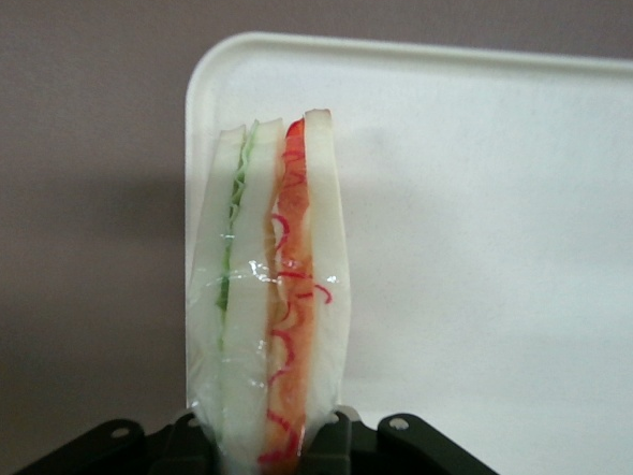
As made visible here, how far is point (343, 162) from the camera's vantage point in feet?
0.675

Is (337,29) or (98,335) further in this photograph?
(98,335)

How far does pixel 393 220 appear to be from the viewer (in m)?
0.210

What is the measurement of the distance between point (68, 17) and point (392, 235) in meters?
0.189

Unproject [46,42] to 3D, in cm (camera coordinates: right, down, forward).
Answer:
(-13.1, -9.4, 20.7)

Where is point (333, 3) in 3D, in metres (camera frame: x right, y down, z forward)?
(0.008, -0.109, 0.195)

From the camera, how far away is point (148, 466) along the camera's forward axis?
0.100 m

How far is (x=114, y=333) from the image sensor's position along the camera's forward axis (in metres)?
0.236

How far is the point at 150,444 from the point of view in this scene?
10.9cm

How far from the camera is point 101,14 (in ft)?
0.664

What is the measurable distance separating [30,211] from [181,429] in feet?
0.572

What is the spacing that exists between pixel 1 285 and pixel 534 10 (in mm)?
308

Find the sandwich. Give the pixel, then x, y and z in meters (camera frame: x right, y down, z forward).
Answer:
(269, 305), at (-0.013, 0.019, 0.114)

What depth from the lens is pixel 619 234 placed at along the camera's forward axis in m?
0.205

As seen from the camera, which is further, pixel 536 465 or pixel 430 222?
pixel 536 465

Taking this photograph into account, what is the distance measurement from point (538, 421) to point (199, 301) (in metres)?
0.214

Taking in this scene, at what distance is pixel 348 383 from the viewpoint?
0.230m
